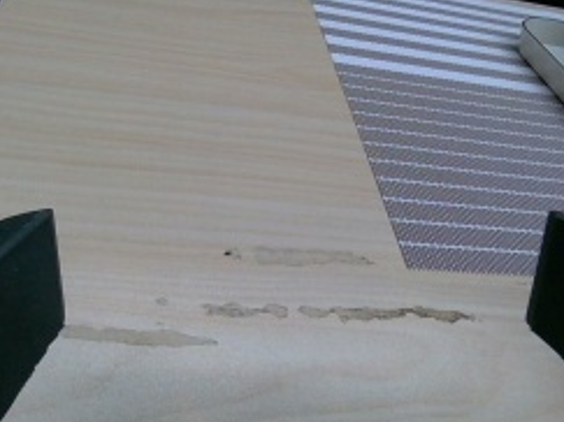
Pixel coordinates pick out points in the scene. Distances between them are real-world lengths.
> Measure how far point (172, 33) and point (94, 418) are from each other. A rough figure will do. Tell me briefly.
Looks like 22 centimeters.
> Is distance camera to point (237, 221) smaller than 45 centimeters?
yes
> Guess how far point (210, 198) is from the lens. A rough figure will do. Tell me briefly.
20 centimeters from the camera.
